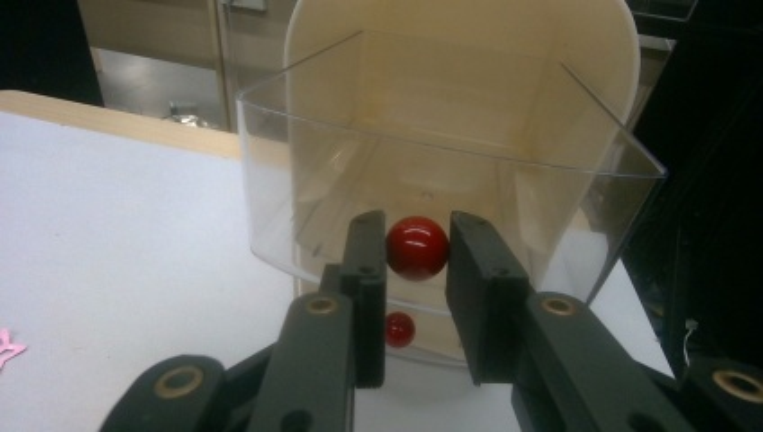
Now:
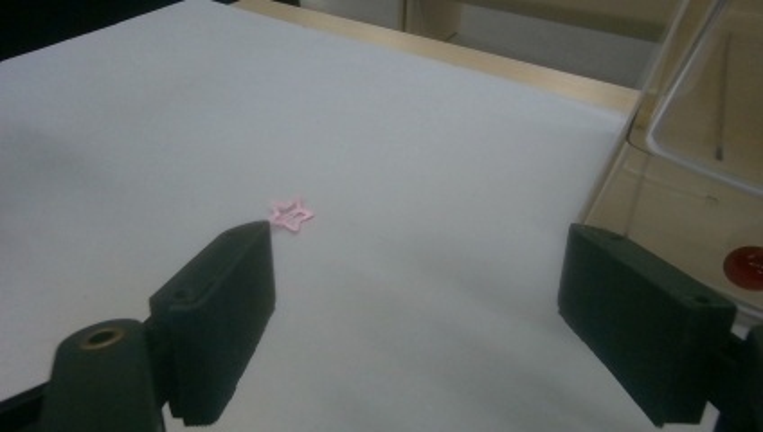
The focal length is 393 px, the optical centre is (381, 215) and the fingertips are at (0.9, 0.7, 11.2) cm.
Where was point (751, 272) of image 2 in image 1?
[394, 334]
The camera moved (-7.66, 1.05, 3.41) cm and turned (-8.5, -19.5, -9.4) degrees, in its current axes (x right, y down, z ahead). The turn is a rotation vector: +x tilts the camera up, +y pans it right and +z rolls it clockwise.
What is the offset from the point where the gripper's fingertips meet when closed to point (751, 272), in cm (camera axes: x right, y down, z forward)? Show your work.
Same point in image 1: (394, 334)
Lens distortion: small
Without the rotation = (394, 334) rotated by (8.5, 19.5, 9.4) degrees = (515, 290)
Shift in x = 515 - 751 = -236 px
Pixels from centre = 515 - 381 = 134 px
Depth = (focal length * move right - pixels from centre * move ahead) / shift = (393 * (-7.66) - 134 * 3.41) / (-236) = (-3010.38 - 456.94) / (-236) = -3467.32 / (-236) = 14.7 cm
Right of the camera ~ 14.0 cm
Down from the camera ~ 2.2 cm
Offset = (right, down, depth) - fingertips = (14.0, 2.2, 14.7) - (0.9, 0.7, 11.2) = (13.1, 1.5, 3.5) cm
Between the fingers? no
